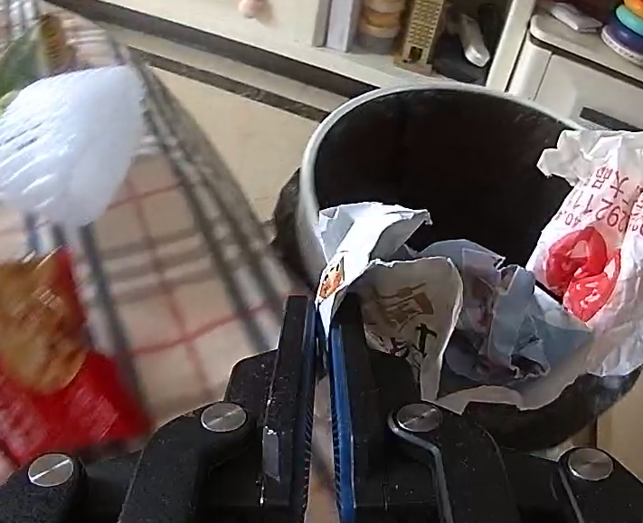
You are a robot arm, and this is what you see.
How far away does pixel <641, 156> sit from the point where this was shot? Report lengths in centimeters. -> 15.9 cm.
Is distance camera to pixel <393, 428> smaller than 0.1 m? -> Yes.
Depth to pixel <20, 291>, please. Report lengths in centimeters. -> 16.2 cm.
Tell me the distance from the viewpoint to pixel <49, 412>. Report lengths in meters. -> 0.157 m.
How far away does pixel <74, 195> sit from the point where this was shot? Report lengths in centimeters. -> 21.7 cm.
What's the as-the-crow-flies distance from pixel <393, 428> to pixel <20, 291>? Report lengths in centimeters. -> 13.5 cm.
